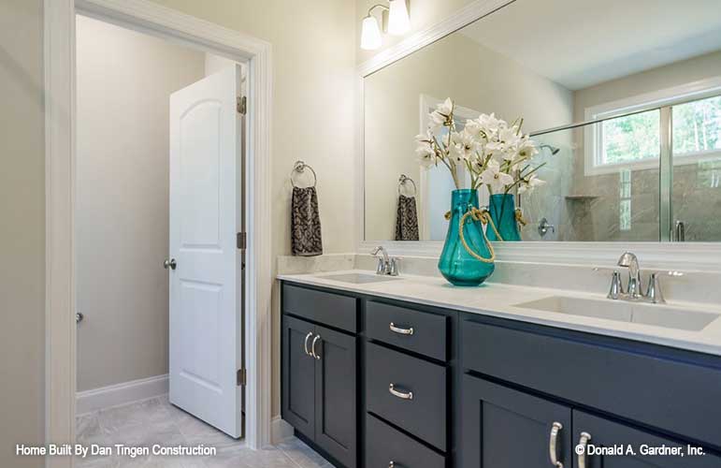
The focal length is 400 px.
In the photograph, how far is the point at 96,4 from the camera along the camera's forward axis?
1.58 meters

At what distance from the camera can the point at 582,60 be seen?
1513 mm

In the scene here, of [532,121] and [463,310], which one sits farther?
[532,121]

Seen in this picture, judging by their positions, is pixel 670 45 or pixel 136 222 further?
pixel 136 222

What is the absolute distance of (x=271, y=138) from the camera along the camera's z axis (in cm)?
210

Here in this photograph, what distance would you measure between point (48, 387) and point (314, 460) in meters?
1.15

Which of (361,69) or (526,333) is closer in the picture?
(526,333)

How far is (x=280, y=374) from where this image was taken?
211cm

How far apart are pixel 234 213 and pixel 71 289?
78cm

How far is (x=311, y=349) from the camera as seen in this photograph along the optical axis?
6.07 feet

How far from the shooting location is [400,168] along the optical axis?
7.28 feet

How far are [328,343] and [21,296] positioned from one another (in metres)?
1.17

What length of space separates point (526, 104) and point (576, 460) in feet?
4.33

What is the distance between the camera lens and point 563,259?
1524 millimetres

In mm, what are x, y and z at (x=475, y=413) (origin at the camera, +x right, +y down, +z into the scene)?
(333, 518, 1148)

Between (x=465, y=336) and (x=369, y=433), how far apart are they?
0.63 metres

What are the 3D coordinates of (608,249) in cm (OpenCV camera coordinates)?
(88, 5, 140)

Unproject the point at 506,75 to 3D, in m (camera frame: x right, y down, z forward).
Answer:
(0.65, -0.70, 1.76)

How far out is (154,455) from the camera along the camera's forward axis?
75.9 inches

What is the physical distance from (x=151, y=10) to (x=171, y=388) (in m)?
2.13

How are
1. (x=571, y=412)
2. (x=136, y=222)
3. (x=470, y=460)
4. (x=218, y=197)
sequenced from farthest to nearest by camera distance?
1. (x=136, y=222)
2. (x=218, y=197)
3. (x=470, y=460)
4. (x=571, y=412)

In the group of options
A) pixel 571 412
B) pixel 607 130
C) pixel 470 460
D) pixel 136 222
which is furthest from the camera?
pixel 136 222

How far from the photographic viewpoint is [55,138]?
4.99ft
